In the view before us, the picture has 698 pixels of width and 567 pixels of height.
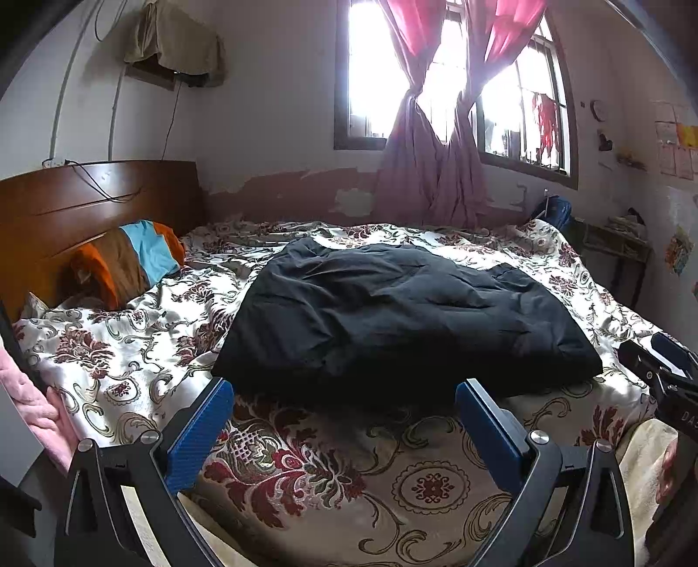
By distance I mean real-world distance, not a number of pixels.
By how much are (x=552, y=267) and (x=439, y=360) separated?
3.856ft

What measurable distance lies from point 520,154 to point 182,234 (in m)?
2.175

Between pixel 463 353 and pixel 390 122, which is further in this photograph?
pixel 390 122

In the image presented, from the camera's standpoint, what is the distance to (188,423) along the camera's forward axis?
0.073 m

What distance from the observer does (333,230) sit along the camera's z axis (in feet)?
4.133

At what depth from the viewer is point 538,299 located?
35.2cm

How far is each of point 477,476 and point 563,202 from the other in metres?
1.733

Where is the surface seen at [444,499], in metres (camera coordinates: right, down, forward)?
(0.102, 0.201, 0.205)

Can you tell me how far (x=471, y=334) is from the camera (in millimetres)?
273

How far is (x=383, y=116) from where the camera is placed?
1.352m

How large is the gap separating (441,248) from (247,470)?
0.885 metres

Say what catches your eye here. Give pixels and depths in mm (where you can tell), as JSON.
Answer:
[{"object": "striped pillow", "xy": [131, 257], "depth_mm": 679}, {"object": "bed", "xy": [131, 362], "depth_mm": 374}, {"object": "large black padded garment", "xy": [405, 314], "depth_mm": 299}, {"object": "headboard", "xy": [87, 205]}]

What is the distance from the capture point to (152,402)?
0.287m

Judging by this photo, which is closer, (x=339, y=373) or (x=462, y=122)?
(x=339, y=373)

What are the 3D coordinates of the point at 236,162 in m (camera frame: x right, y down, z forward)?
(-0.680, -0.882, 1.441)

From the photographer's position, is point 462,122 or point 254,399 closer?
point 254,399

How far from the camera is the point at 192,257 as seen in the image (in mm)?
1066

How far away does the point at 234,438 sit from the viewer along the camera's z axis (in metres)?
0.221
